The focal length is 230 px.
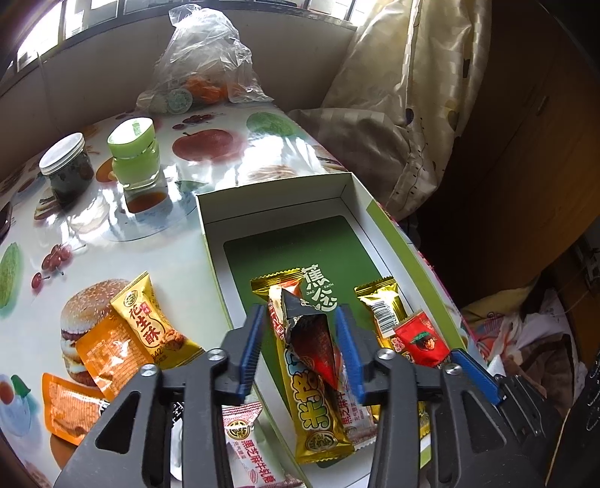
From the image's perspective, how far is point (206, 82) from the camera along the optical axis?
27.6 cm

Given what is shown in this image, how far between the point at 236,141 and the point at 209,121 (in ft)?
0.267

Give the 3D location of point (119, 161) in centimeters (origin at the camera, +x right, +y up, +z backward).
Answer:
(-17.5, 8.9, -16.3)

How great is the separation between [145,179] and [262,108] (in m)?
0.247

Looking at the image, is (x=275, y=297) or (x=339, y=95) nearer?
(x=275, y=297)

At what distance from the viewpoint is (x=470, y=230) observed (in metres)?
0.674

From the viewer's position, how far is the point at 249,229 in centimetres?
19.2

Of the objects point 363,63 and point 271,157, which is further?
point 363,63

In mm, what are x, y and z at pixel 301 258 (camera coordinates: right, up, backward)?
(2, -5, -188)

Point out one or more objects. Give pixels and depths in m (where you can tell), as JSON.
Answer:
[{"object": "clear plastic bag", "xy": [206, 64]}, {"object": "dark jar", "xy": [68, 169]}, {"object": "green-lidded jar", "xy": [135, 154], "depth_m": 0.166}]

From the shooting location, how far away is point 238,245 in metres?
0.182

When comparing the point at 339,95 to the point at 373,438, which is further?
the point at 339,95

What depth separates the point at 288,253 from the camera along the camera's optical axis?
0.188 metres

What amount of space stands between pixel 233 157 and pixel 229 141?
1.48 inches

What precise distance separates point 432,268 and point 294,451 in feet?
0.703

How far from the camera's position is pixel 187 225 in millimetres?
187

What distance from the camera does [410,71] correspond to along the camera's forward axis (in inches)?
13.50

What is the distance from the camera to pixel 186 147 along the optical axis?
248mm
